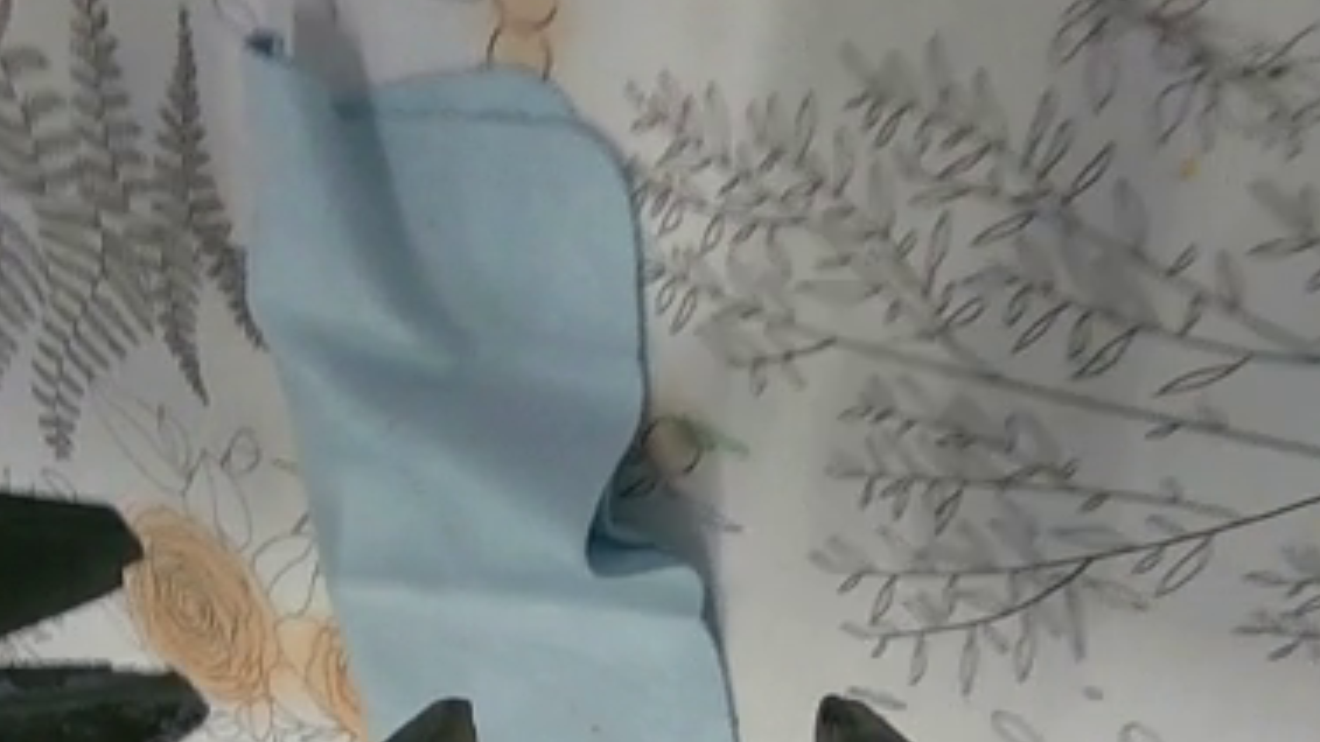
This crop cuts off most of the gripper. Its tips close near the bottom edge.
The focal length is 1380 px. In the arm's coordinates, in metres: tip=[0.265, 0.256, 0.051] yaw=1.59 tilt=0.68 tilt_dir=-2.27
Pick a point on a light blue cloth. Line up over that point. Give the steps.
Light blue cloth: at (442, 239)
Going straight down, the gripper lands at: (801, 596)
Error right in the picture ≈ -0.053 m
Error up in the picture ≈ 0.042 m
Picture right, in the arm's axes = (cos(yaw), sin(yaw)) = (cos(1.59), sin(1.59)) = (-0.019, 1.000)
Picture up, in the arm's axes = (-sin(yaw), cos(yaw)) = (-1.000, -0.019)
Move = error right × picture right + error up × picture up = -0.053 × (-0.019, 1.000) + 0.042 × (-1.000, -0.019) = (-0.041, -0.054) m
New position = tip + move = (0.265, 0.256) + (-0.041, -0.054) = (0.224, 0.202) m
Length of the move = √((-0.041)² + (-0.054)²) = 0.068 m
Lined up before moving (within 0.02 m)? 0.068 ≥ 0.02, so no
